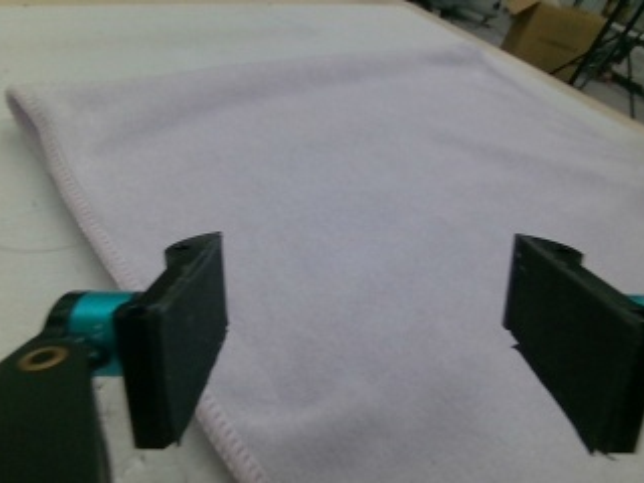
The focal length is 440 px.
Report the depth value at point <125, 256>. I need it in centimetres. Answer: Approximately 16.1 centimetres.
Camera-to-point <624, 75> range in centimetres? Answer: The camera is 258.0 centimetres from point <624, 75>.
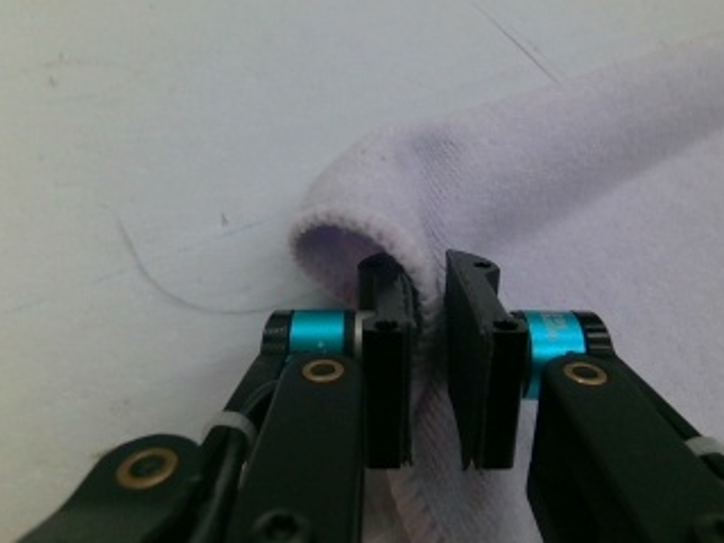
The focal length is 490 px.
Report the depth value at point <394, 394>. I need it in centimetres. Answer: Approximately 7.6 centimetres.
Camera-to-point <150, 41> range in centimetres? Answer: The camera is 15.8 centimetres from point <150, 41>.
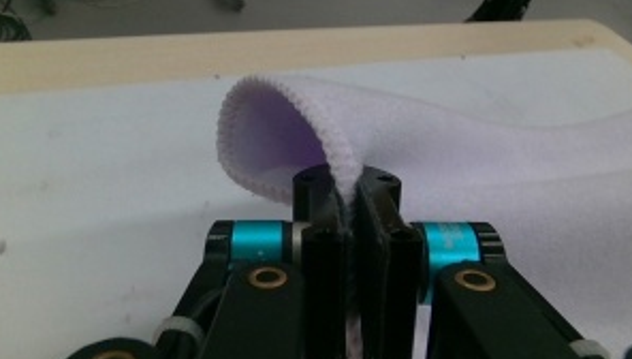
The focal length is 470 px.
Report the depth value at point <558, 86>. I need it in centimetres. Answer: Approximately 38.0 centimetres.
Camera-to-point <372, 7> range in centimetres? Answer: The camera is 184.8 centimetres from point <372, 7>.
